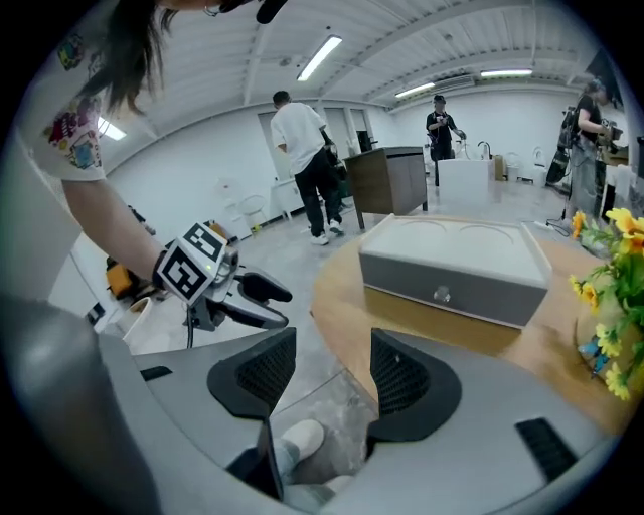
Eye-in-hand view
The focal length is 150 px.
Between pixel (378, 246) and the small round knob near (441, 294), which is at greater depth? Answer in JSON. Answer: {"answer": "pixel (378, 246)"}
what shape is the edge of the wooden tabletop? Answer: curved, rounded
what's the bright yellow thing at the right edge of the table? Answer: It's a bunch of yellow flowers.
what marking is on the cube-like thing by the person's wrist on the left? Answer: It has black and white square fiducial-style markers on its faces.
